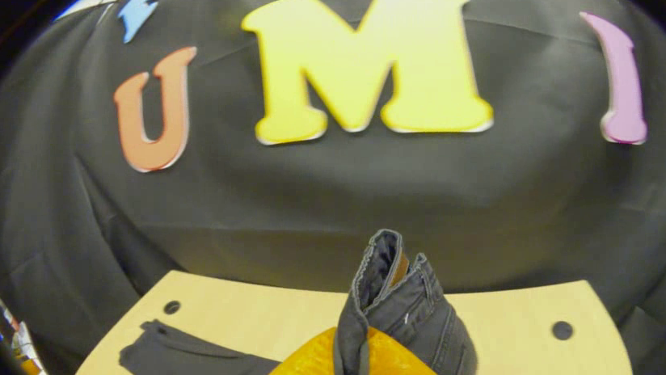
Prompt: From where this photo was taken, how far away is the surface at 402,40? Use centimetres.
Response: 32.5 cm

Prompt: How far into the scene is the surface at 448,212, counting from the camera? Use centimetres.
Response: 40.9 cm

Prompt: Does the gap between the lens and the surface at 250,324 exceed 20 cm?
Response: yes

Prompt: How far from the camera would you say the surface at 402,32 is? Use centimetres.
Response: 32.1 cm

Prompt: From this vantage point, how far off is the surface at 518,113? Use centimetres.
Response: 32.2 cm

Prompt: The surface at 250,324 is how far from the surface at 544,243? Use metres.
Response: 0.667 m

